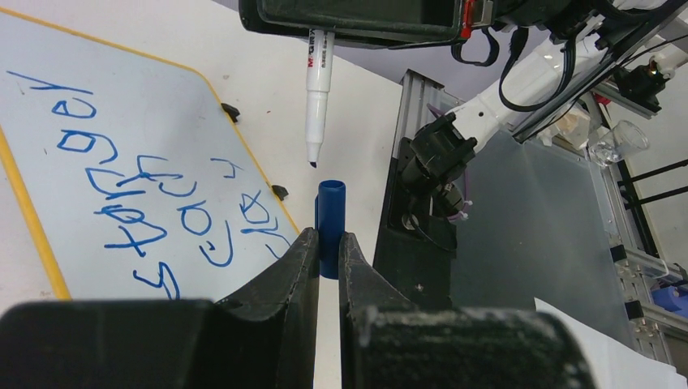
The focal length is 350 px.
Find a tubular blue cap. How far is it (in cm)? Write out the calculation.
Position in the image: (331, 212)
Edge pixels: (328, 278), (331, 180)
Span in pixels = sqrt((331 - 328)**2 + (278 - 180)**2) = 98 px
Physical span ~ 3.9 cm
Depth = focal length * physical span / span in pixels = 350 * 3.9 / 98 = 13.9 cm
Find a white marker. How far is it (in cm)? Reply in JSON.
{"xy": [318, 89], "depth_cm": 13.7}
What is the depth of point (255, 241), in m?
0.401
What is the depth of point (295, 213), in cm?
51.4
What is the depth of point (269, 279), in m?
0.090
